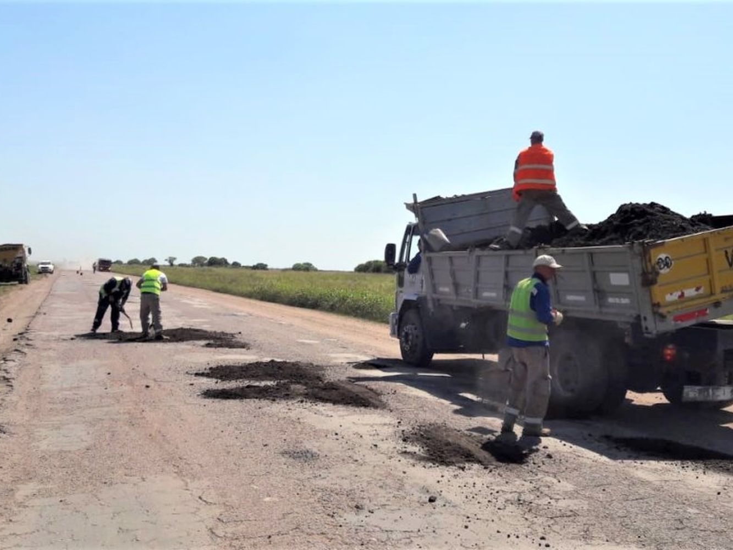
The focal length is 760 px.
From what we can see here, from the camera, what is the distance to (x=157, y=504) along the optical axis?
17.2 feet

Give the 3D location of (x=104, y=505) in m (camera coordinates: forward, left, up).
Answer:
(5.19, 1.80, -1.59)

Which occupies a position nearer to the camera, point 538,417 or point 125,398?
point 538,417

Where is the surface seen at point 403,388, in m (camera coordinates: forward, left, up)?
(10.21, -0.50, -1.53)

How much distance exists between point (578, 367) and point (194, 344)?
8.90 meters

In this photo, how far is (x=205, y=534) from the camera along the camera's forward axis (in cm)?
470

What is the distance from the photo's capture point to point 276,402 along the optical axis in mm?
8884

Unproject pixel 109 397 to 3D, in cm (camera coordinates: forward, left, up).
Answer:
(917, 313, -149)

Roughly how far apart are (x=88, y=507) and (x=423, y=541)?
7.52ft

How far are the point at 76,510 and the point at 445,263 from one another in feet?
24.1

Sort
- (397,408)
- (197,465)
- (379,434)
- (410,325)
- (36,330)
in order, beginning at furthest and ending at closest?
(36,330), (410,325), (397,408), (379,434), (197,465)

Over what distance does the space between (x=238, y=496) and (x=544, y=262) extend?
3.61 metres

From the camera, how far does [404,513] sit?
16.8 feet

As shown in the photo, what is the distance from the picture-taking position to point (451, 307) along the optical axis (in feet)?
38.1

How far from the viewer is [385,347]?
52.6 feet

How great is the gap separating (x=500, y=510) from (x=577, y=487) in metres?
0.88

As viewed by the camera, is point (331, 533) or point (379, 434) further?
point (379, 434)

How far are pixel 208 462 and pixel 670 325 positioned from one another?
4.48m

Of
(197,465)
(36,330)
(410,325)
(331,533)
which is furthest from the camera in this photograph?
(36,330)

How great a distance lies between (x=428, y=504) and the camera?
17.5 ft

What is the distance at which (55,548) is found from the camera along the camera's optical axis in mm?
4434

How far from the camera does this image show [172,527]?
482cm

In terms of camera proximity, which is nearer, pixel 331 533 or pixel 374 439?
pixel 331 533
